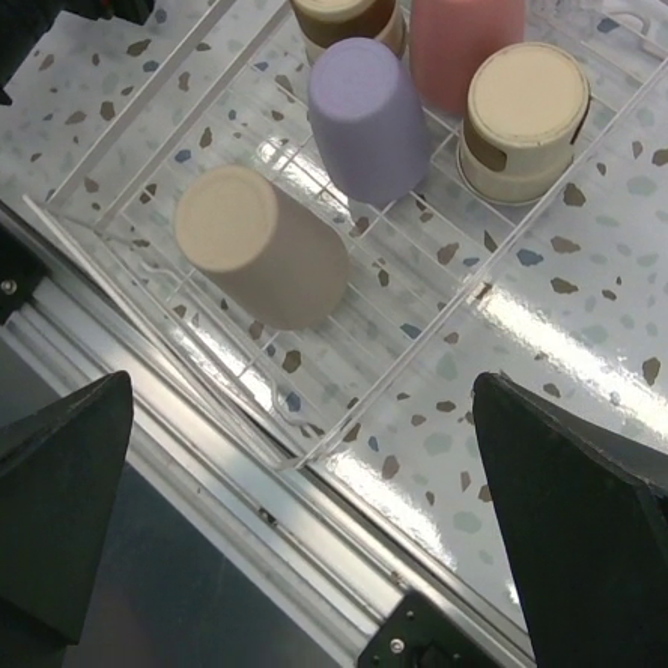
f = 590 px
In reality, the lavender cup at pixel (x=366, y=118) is 2.6 inches wide.
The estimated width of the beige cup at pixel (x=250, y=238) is 2.5 inches.
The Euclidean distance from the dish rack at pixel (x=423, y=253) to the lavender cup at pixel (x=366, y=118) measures 6.1 inches.
